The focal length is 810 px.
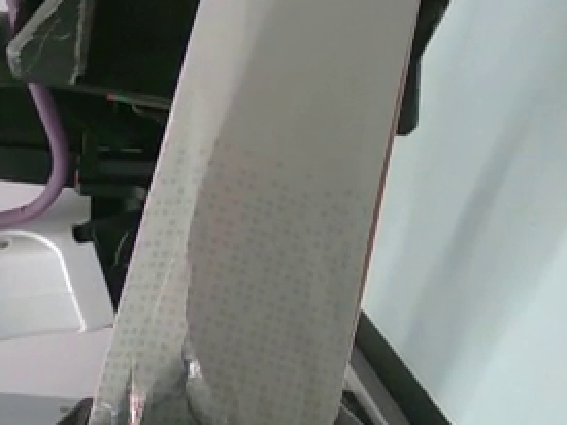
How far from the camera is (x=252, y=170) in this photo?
0.428 feet

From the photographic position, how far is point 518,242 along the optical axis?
1.532 ft

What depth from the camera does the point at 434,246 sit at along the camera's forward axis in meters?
0.554

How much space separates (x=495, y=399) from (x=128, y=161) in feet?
0.788

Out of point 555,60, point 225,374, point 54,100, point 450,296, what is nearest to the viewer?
point 225,374

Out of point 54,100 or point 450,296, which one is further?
point 450,296

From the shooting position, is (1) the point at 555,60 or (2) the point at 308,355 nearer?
(2) the point at 308,355

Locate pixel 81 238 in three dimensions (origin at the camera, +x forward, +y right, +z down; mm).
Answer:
(368, -93, 12)

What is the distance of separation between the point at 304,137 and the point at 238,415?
0.150ft

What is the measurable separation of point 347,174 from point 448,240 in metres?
0.418

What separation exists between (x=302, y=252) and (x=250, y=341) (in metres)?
0.016

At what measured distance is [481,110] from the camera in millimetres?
544

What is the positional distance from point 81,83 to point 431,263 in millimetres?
339

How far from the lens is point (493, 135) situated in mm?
523

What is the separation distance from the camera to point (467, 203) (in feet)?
1.738

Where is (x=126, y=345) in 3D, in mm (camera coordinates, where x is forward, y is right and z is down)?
(122, -24, 20)

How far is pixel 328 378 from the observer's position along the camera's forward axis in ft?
0.406

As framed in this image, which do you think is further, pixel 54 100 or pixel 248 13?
pixel 54 100

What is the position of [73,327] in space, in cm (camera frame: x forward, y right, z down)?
(38.4, -10.3, 5.6)

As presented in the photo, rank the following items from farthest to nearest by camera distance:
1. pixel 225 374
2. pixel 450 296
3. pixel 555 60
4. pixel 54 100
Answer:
1. pixel 450 296
2. pixel 555 60
3. pixel 54 100
4. pixel 225 374

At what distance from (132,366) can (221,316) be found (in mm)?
16

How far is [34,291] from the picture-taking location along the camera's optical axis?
1.229 ft

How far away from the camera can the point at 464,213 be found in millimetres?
529
